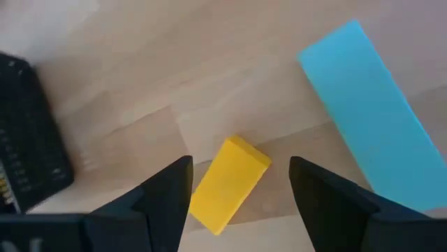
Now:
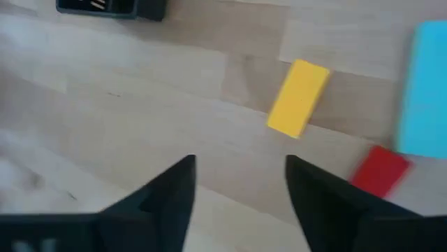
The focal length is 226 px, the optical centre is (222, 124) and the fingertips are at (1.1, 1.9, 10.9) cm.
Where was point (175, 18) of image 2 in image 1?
[86, 169]
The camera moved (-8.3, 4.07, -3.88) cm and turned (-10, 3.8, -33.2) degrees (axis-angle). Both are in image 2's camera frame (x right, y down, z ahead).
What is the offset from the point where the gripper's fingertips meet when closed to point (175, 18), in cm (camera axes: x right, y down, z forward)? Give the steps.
Same point in image 1: (86, 169)
Lens distortion: small
Without the rotation = (86, 169) rotated by (10, -3.8, 33.2) degrees = (72, 42)
Disparity in x = 72 − 175 = -103 px
Pixels from centre = 72 − 222 = -150 px
Depth = (focal length × move right − pixels from centre × move ahead) ÷ disparity = (226 × (-8.3) − (-150) × (-3.88)) ÷ (-103) = (-1875.8 − 582) ÷ (-103) = -2457.8 ÷ (-103) = 23.9 cm
Right of the camera = (x − centre x) × depth ÷ focal length = (175 − 222) × 23.9 ÷ 226 = -5.0 cm
Down from the camera = (y − centre y) × depth ÷ focal length = (18 − 124) × 23.9 ÷ 226 = -11.2 cm
From the fingertips = (right, down, depth) − fingertips = (-5.0, -11.2, 23.9) − (1.1, 1.9, 10.9) = (-6.1, -13.1, 13.0) cm
Between the fingers? no
